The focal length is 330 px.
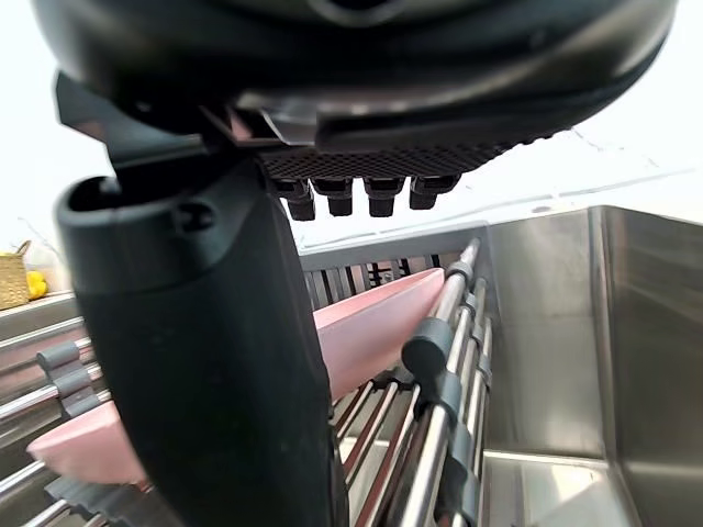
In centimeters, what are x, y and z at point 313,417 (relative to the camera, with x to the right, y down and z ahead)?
(-0.8, 2.8, 6.3)

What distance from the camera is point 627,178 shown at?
309 millimetres

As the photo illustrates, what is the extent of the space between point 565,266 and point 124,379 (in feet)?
0.780

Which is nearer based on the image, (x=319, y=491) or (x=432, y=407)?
(x=319, y=491)

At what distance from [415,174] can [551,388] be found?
0.723 feet

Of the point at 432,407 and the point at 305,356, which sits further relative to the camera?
the point at 432,407

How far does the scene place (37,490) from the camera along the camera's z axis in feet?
0.535

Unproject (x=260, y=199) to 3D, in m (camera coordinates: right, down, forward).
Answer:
(-0.016, -0.012, 0.058)

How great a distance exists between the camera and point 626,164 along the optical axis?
30.8cm

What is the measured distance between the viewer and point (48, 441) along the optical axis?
0.121 m

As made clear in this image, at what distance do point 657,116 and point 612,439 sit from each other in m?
0.276

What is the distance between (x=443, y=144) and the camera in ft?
0.208

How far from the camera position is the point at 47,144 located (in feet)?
2.017

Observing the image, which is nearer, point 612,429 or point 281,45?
point 281,45

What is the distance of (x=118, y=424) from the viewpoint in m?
0.095

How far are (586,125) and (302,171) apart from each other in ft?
1.136

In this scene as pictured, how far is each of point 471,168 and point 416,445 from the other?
0.221 feet

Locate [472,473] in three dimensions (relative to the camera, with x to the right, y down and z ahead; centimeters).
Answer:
(3.0, 5.3, 8.5)

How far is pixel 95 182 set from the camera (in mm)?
49

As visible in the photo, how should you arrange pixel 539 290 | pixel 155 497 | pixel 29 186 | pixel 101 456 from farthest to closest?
pixel 29 186 → pixel 539 290 → pixel 155 497 → pixel 101 456

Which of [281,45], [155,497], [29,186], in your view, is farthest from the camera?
[29,186]

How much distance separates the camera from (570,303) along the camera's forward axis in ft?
0.717

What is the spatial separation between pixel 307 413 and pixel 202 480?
1.8 cm
